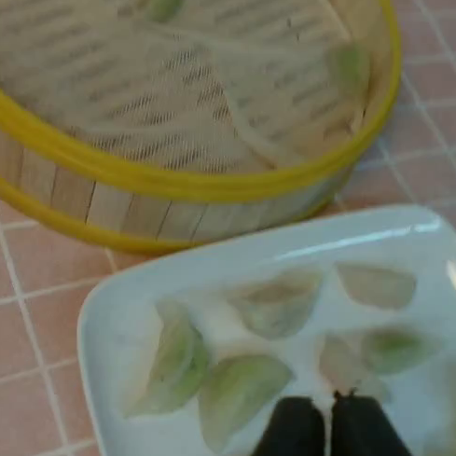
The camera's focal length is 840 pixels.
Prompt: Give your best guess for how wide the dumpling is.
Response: 31 millimetres.

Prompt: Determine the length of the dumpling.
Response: 51 millimetres.

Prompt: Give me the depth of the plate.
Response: 392 millimetres.

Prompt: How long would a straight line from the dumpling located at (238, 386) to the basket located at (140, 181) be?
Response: 108 millimetres.

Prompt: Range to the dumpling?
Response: 405 millimetres.

